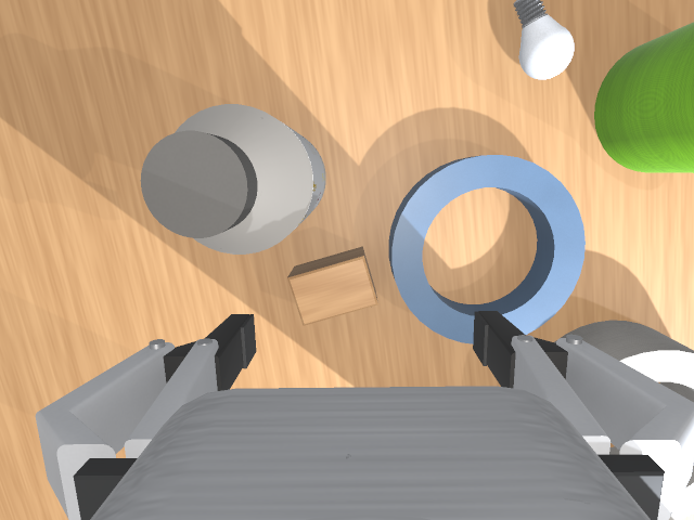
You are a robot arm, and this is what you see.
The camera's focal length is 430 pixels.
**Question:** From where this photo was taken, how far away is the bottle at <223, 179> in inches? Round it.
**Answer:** About 5 inches.

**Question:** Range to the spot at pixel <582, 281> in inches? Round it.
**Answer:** 11 inches.

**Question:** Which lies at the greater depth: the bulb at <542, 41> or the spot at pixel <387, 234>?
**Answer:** The spot at pixel <387, 234>, by depth.

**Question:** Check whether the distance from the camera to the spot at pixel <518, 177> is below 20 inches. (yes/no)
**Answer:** Yes.

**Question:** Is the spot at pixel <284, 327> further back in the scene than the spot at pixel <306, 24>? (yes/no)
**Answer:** Yes.

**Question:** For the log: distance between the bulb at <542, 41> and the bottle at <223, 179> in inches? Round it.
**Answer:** That's roughly 8 inches.

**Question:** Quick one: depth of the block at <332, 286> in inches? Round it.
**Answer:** I'd estimate 9 inches.

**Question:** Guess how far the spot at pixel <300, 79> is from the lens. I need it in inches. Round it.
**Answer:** Depth: 10 inches.

